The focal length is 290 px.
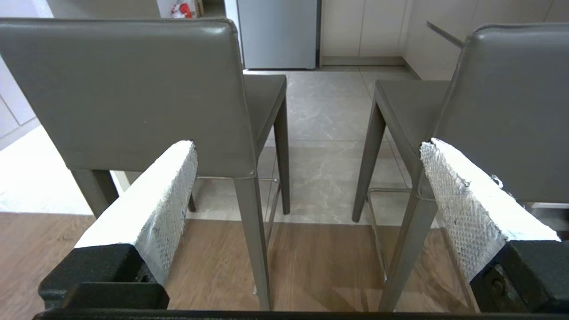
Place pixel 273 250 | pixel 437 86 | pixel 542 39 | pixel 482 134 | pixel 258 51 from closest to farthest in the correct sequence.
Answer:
pixel 542 39 < pixel 482 134 < pixel 437 86 < pixel 273 250 < pixel 258 51

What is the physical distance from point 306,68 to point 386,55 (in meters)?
0.689

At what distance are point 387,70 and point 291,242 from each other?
1.901 meters

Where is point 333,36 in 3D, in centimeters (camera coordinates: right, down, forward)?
(39.3, -106.8, 239.3)

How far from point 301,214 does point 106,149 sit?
0.792m

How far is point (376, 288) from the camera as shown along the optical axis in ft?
2.982

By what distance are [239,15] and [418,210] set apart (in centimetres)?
224.1

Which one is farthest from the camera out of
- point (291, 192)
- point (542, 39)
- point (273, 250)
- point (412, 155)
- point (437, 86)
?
point (291, 192)

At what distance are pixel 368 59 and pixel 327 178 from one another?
1596 mm

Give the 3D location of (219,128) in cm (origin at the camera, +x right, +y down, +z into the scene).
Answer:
(-10.6, -5.7, 45.8)

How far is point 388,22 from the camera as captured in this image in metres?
2.292

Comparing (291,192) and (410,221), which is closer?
(410,221)

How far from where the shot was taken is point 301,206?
1.202 metres

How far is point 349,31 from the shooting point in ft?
7.742

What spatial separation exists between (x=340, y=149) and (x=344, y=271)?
28.42 inches

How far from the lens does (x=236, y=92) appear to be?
41.9 centimetres

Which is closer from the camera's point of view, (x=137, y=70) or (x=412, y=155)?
(x=137, y=70)

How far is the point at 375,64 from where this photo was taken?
98.25 inches

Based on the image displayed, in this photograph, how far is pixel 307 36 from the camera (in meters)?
2.321

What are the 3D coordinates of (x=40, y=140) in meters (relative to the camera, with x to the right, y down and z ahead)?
(-1.431, -0.142, 1.656)

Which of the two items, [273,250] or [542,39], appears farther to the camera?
[273,250]

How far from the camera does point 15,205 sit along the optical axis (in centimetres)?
123.5

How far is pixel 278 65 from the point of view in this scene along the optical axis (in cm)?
248.4
